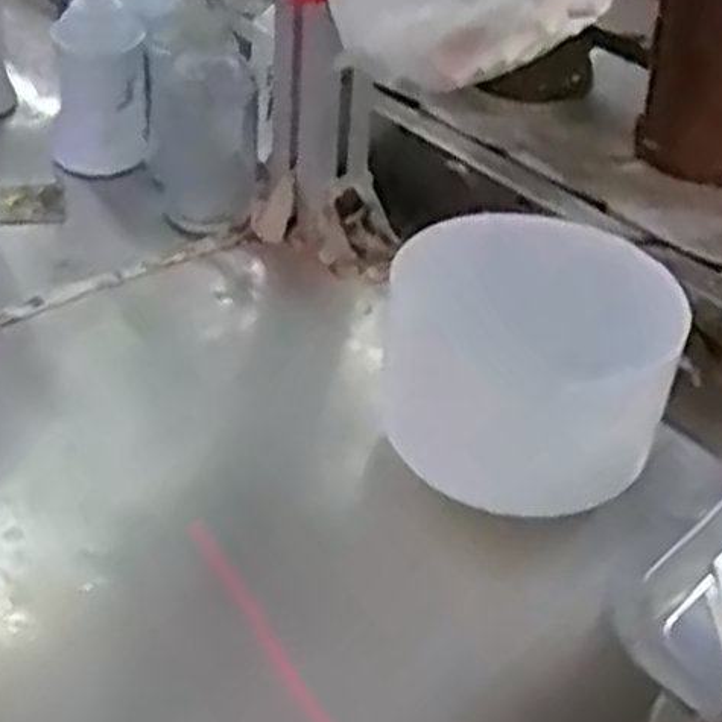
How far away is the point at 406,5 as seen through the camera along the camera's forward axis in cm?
42.3

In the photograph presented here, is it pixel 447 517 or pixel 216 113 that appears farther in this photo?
pixel 216 113

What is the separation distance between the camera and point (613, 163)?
67.4cm

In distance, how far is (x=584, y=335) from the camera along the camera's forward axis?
0.460m

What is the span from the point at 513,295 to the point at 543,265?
1.8cm

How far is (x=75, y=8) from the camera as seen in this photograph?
62.4 centimetres

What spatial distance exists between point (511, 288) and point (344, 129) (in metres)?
0.173

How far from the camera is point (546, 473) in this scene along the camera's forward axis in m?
0.457

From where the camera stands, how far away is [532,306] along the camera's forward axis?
46.9 cm

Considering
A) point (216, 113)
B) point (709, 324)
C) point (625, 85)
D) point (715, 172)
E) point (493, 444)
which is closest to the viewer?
point (493, 444)

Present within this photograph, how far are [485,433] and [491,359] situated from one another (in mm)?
31

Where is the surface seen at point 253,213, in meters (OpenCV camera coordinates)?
(-0.062, -0.085, 0.635)

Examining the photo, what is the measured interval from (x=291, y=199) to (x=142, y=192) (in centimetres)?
9.6

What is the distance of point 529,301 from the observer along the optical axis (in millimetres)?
470

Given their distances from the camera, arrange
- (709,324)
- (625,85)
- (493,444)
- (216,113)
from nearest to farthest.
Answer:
(493,444), (709,324), (216,113), (625,85)

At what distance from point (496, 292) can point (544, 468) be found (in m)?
0.076

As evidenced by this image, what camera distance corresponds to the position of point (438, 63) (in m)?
0.450

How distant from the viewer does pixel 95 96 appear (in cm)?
64.6

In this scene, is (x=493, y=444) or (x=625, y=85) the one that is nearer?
(x=493, y=444)

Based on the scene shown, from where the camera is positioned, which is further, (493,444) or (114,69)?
(114,69)

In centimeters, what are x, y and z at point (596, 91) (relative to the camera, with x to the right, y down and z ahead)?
(15.9, -18.2, 74.8)

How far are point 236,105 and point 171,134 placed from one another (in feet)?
0.176

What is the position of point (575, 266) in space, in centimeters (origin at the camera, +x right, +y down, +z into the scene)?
(8.9, -4.0, 46.8)
